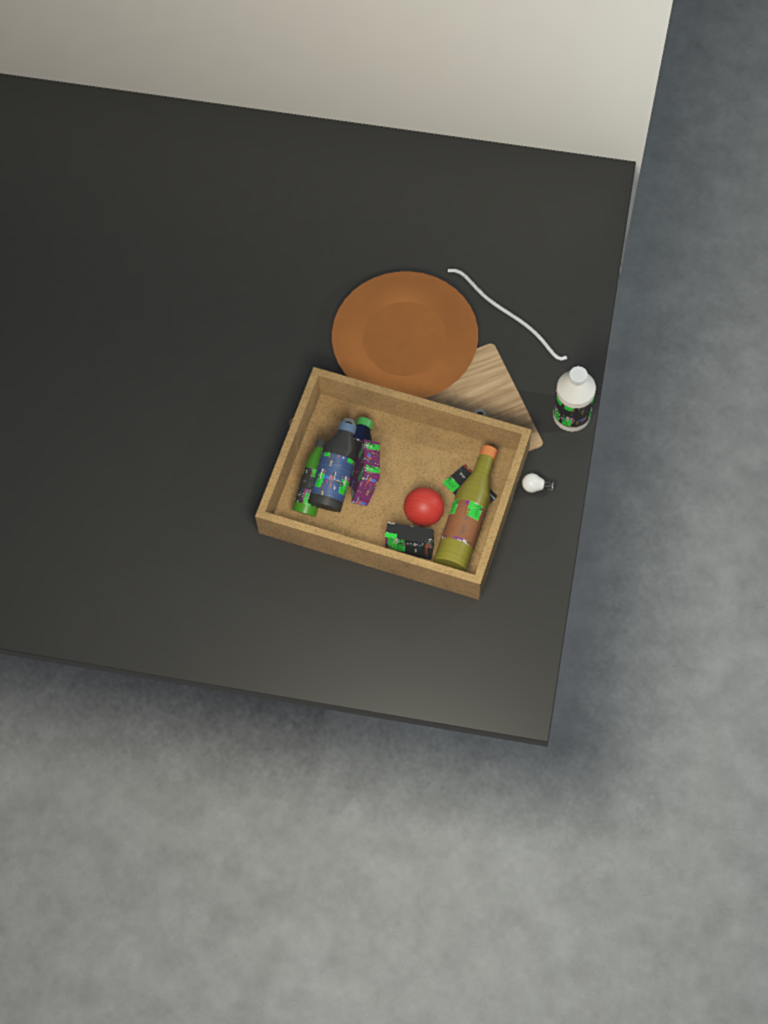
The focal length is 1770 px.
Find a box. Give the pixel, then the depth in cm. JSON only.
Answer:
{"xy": [366, 472], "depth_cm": 295.8}

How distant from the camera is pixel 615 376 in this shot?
13.232 ft

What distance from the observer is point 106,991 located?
3524mm

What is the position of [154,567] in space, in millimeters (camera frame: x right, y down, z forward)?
(-397, 96, 3056)

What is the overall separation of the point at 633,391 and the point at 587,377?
1006mm

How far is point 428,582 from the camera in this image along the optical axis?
302.3 cm

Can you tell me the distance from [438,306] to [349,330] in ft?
0.557

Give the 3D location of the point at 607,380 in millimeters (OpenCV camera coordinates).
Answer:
(509, -300, 4030)

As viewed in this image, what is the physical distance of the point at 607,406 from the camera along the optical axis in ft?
13.136

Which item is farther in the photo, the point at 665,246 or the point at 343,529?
the point at 665,246

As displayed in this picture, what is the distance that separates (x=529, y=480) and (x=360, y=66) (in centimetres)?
83.6

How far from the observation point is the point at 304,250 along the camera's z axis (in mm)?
3298

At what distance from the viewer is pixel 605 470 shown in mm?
3942

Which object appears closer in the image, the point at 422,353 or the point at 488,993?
the point at 422,353

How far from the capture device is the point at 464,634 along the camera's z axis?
2.995m

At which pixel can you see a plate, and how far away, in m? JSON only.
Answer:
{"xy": [405, 333], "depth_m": 3.219}

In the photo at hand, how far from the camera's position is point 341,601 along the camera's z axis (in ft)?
9.921

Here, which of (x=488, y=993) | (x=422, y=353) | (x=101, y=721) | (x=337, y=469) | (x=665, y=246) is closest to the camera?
(x=337, y=469)

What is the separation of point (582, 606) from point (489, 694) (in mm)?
906
